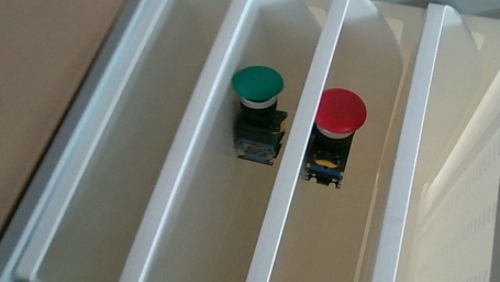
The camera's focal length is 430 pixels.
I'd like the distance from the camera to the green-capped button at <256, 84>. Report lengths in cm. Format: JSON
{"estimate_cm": 32.0}
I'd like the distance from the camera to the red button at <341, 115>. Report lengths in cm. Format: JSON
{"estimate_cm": 29.5}
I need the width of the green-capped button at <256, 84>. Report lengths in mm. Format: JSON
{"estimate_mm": 37}
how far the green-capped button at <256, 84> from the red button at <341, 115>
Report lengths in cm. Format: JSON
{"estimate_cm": 7.1}
